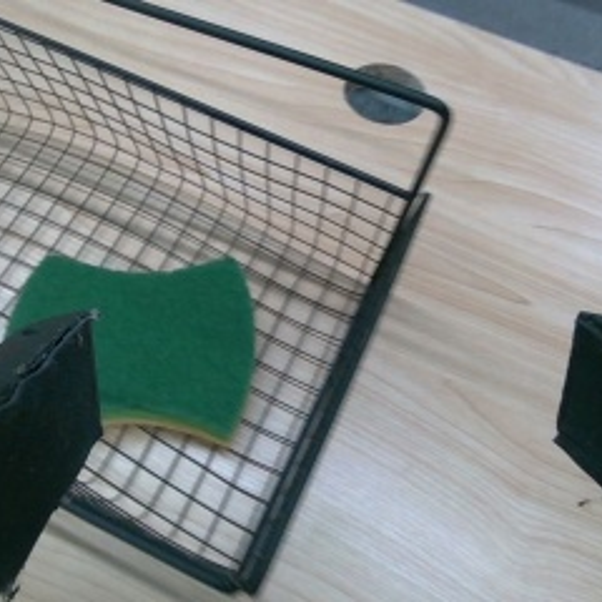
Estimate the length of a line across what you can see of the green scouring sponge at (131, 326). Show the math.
Physical span ≈ 6.2 cm
Edges: (131, 272), (131, 422)
Apparent span = 422 − 272 = 150 px
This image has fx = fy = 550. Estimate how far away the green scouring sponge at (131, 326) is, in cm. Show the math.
Depth = focal length × physical span / apparent span = 550 × 6.2 / 150 = 22.7 cm
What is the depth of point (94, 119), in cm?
30.1
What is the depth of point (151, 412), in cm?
20.6
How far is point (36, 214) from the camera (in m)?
0.270
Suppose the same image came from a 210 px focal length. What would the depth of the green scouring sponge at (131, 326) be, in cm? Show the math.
Depth = focal length × physical span / apparent span = 210 × 6.2 / 150 = 8.7 cm
